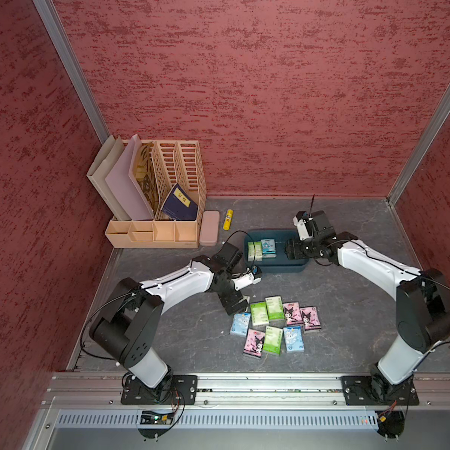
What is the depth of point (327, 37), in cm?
77.6
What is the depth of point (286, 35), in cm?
76.8
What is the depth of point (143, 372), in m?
0.57
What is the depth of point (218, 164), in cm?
113.5
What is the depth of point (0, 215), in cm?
60.9
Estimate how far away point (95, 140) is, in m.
0.98
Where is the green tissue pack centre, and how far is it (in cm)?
(274, 305), 88.6 cm
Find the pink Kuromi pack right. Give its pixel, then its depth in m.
(310, 315), 0.868 m
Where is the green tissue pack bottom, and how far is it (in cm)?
(273, 338), 82.2 cm
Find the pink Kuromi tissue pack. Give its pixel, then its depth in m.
(293, 316), 0.868 m
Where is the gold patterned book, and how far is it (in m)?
(146, 175), 1.031 m
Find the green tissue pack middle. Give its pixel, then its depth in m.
(259, 315), 0.868 m
